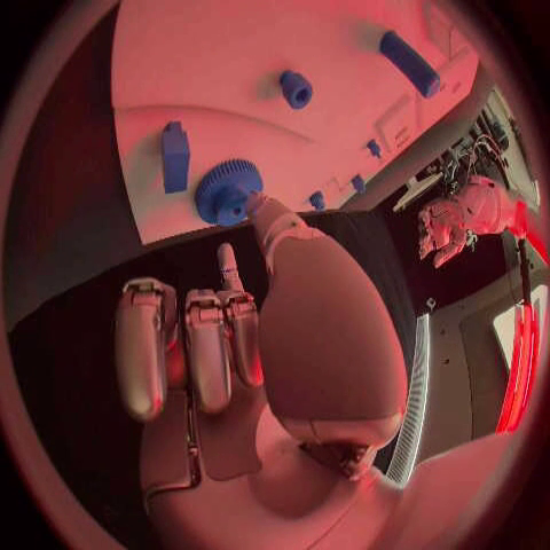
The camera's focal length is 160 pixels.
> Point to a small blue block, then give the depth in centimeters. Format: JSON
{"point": [175, 156], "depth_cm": 5.3}
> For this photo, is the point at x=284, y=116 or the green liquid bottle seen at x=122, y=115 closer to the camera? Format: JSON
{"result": null}
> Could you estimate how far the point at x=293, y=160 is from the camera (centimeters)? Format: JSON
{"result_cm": 13.5}
